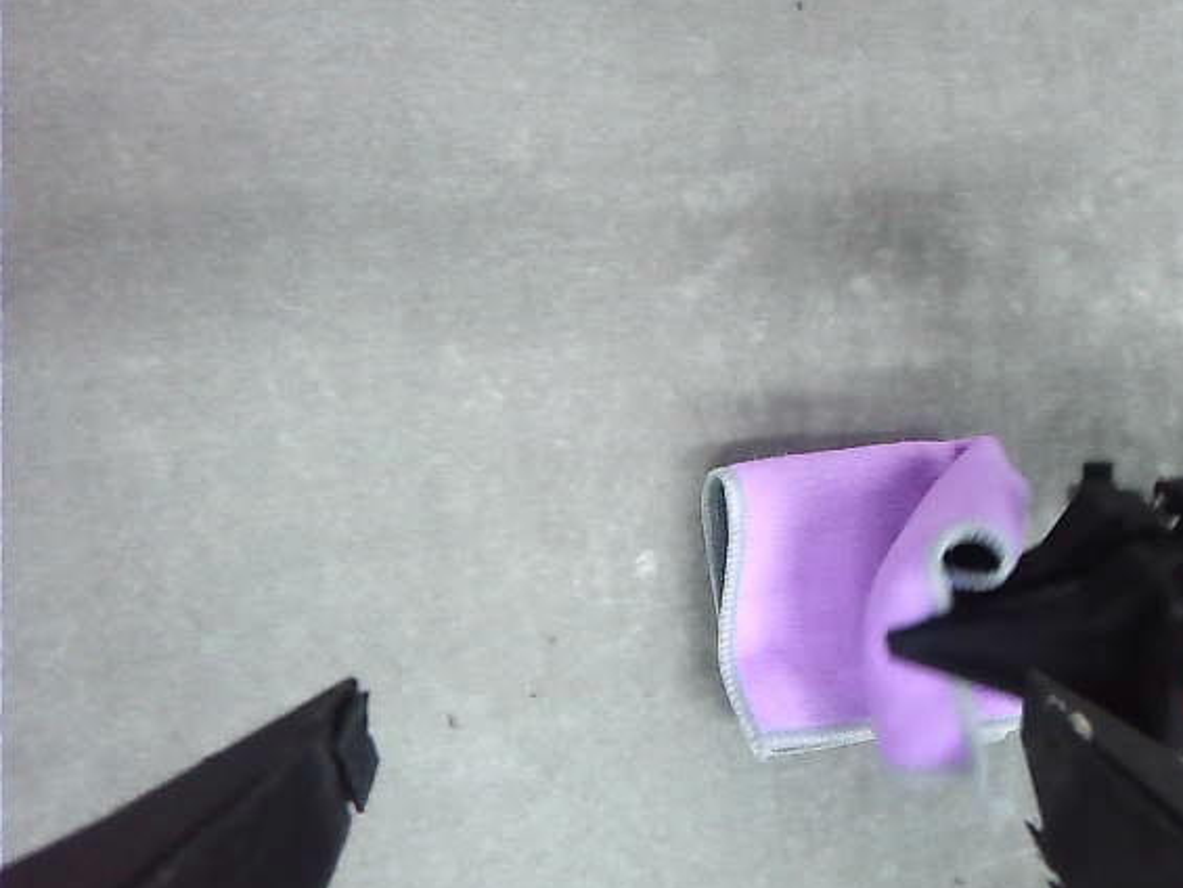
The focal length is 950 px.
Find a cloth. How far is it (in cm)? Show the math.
Pixel: (844, 547)
Opposite edges: (862, 449), (880, 746)
Apparent size = sqrt((880 - 862)^2 + (746 - 449)^2) = 298 px
Physical size: about 10.9 cm
Distance = focal length * physical size / apparent size = 950 * 10.9 / 298 = 34.7 cm
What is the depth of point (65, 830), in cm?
28.7
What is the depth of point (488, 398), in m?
0.337
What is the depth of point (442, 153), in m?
0.335
